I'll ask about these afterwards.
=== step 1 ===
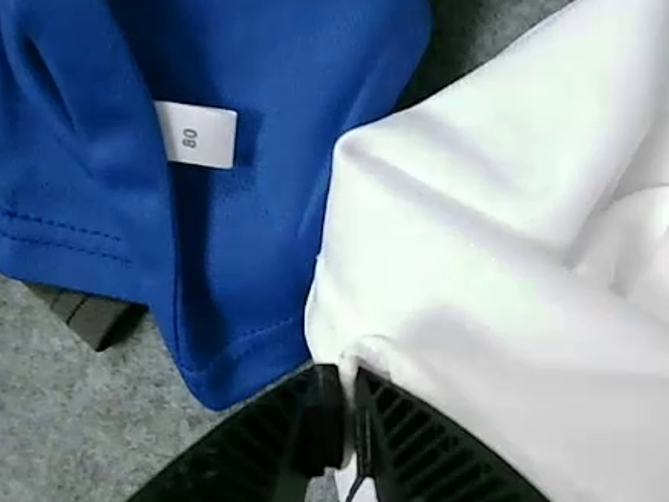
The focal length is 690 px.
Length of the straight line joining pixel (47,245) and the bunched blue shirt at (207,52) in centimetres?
Around 6.6 cm.

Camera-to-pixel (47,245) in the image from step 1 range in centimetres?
Around 18.4 cm.

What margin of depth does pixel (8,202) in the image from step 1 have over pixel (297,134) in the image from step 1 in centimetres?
Around 2.4 cm.

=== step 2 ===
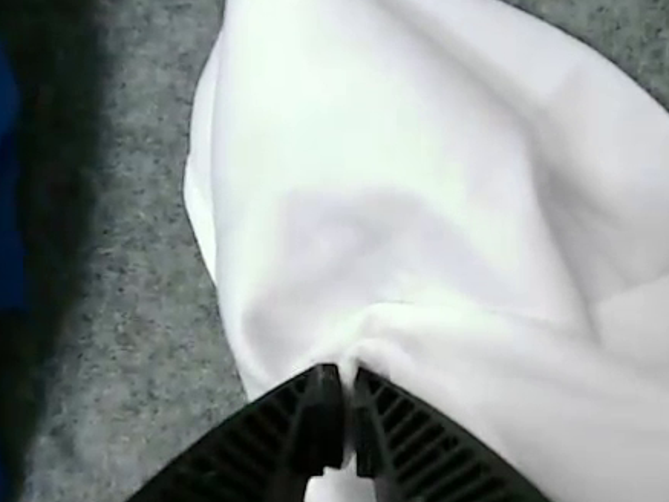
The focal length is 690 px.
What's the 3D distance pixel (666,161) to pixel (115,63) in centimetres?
Around 11.5 cm.

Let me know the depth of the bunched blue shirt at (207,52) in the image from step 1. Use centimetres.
Around 16.1 cm.

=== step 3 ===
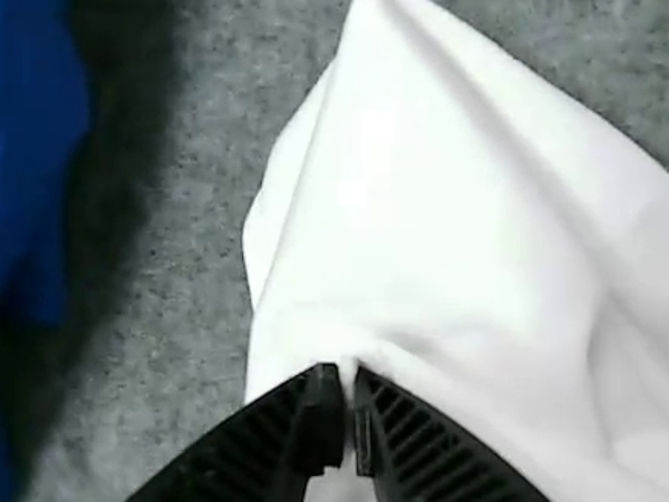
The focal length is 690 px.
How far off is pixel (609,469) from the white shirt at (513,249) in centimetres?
Around 4.3 cm.

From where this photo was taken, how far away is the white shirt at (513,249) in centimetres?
Around 12.3 cm.

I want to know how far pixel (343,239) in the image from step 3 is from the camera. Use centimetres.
Around 13.2 cm.

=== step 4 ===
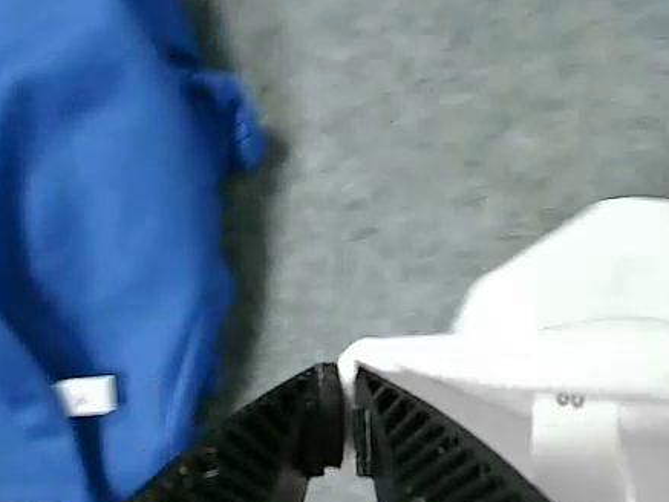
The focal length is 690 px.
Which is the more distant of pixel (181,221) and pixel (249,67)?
Pixel (249,67).

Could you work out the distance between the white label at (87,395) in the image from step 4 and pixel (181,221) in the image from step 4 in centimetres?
Around 7.0 cm.

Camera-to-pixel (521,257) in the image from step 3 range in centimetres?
Around 12.3 cm.

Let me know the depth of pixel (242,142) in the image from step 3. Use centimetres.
Around 14.7 cm.

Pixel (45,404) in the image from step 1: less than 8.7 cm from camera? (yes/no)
No.

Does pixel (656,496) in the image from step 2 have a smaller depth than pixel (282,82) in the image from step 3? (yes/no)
Yes.

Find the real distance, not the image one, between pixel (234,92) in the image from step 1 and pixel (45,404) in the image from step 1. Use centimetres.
Around 11.8 cm.

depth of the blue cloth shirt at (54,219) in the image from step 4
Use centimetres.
Around 25.3 cm.

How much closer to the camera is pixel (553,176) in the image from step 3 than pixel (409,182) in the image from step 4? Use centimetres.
15.3 cm.

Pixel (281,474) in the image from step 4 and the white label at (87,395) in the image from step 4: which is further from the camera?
The white label at (87,395) in the image from step 4.

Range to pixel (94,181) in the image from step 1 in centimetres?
Around 17.5 cm.

